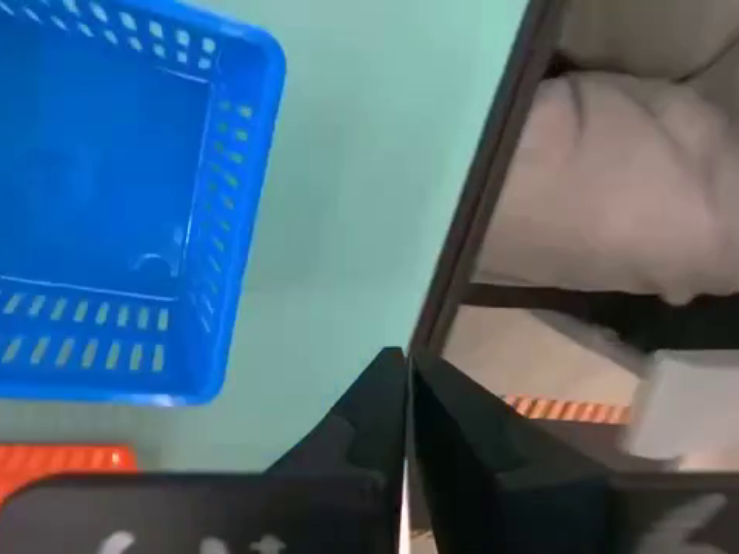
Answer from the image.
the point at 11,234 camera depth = 17.9 centimetres
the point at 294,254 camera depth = 21.3 centimetres
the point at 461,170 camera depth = 22.6 centimetres
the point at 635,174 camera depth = 33.7 centimetres
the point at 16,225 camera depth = 17.9 centimetres
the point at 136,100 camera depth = 17.7 centimetres
